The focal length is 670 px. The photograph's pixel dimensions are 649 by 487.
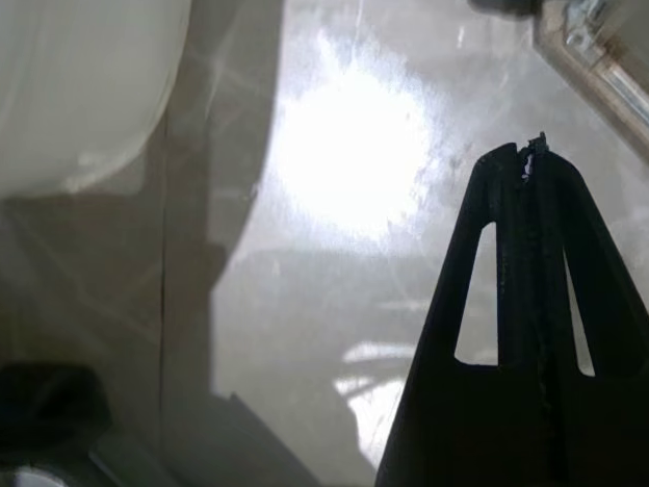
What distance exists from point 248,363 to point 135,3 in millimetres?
332

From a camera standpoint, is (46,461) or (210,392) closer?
(46,461)

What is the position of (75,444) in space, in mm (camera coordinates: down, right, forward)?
(126, -153, 466)

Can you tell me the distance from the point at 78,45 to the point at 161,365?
305 mm

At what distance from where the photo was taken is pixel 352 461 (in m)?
0.64

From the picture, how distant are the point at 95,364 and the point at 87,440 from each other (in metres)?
0.22

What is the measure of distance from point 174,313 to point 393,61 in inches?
12.34

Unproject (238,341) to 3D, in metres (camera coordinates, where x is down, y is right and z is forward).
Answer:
(0.090, -0.076, 0.659)

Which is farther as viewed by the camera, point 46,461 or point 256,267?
point 256,267

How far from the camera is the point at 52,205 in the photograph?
0.69 meters

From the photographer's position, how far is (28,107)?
0.47m

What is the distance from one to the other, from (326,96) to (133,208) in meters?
0.21

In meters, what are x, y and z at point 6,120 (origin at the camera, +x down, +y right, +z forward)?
(-0.076, -0.189, 0.446)

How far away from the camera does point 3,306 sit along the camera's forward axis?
0.70 meters

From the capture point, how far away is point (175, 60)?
0.66m

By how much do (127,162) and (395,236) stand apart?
0.860 ft

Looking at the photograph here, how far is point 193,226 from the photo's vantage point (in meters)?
0.66

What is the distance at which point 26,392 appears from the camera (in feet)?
1.90

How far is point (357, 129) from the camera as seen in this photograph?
2.062ft

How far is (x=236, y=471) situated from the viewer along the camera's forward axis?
665 millimetres

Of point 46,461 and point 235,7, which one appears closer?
point 46,461
